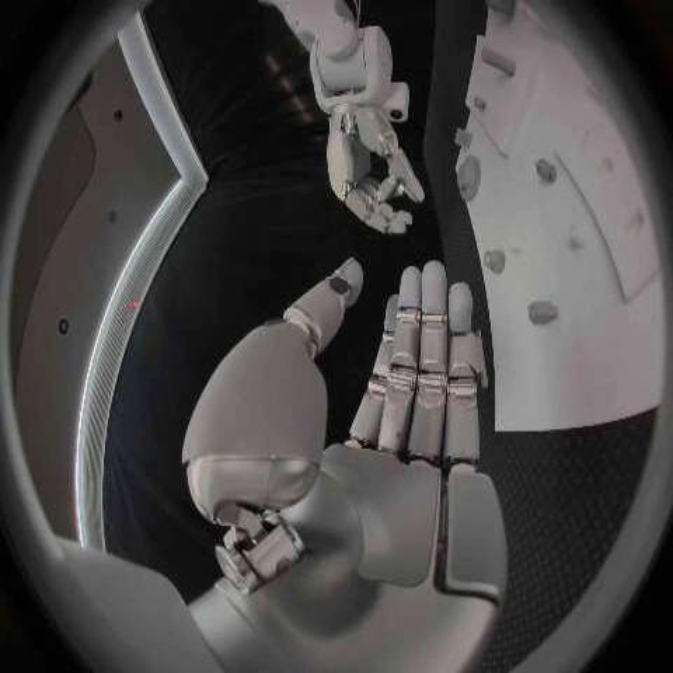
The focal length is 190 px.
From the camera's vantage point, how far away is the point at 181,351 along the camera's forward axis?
803mm

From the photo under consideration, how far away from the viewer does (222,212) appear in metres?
1.183

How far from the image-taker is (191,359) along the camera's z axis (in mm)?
783

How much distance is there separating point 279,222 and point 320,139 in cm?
73.4

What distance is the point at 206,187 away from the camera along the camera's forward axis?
4.551 ft

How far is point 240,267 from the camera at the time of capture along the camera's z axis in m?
0.949

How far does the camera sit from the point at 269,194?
116.9 centimetres

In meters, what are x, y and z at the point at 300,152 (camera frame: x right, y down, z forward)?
(-0.331, -1.225, 1.278)

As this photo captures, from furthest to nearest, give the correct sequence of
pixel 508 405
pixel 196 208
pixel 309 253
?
1. pixel 196 208
2. pixel 309 253
3. pixel 508 405

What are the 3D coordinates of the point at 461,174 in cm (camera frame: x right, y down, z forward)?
(22.9, -24.7, 26.8)

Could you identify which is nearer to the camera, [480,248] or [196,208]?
[480,248]

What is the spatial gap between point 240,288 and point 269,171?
986 mm

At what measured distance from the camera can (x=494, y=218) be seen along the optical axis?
0.186 m

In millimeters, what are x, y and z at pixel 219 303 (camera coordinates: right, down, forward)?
(-638, -143, 881)

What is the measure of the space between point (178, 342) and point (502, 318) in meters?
1.256

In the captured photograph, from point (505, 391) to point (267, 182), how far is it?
5.424ft

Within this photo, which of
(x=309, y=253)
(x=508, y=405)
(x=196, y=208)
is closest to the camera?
(x=508, y=405)

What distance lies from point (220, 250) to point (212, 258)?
0.226 ft

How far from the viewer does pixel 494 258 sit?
0.580 feet

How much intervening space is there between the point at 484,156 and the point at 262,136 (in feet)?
5.548

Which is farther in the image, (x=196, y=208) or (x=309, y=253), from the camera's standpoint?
(x=196, y=208)

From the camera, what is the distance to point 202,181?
4.255 ft

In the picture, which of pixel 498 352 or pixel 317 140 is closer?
pixel 498 352
